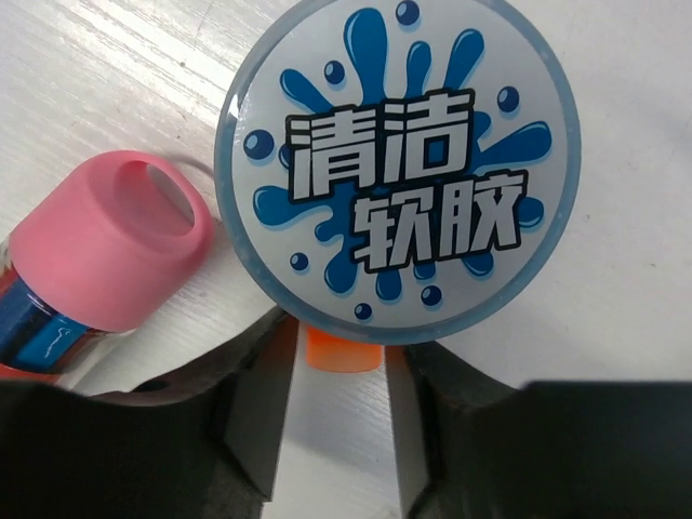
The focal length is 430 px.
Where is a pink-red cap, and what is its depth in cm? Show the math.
Position in the image: (106, 248)
Edges: (49, 305), (181, 174)
Apparent size = √((181 − 49)² + (305 − 174)²) = 186 px
Actual size ≈ 4.7 cm
Distance from the camera = focal length × actual size ÷ apparent size = 430 × 4.7 ÷ 186 = 10.9 cm
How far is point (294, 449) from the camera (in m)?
0.170
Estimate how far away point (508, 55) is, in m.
0.068
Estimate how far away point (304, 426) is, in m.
0.167
